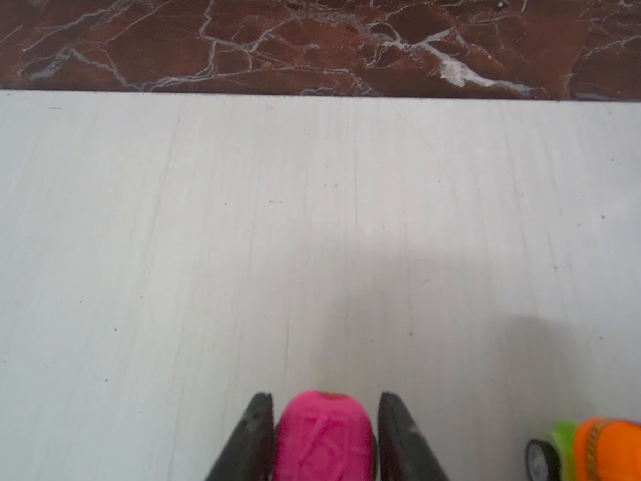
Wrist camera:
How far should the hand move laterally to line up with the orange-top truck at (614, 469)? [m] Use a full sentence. To line the gripper up with the orange-top truck at (614, 469), it needs to move 0.071 m right.
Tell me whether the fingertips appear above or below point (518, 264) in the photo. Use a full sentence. The fingertips appear below point (518, 264) in the photo.
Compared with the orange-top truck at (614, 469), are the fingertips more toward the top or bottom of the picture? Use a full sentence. The fingertips are nearer the top of the picture than the orange-top truck at (614, 469).
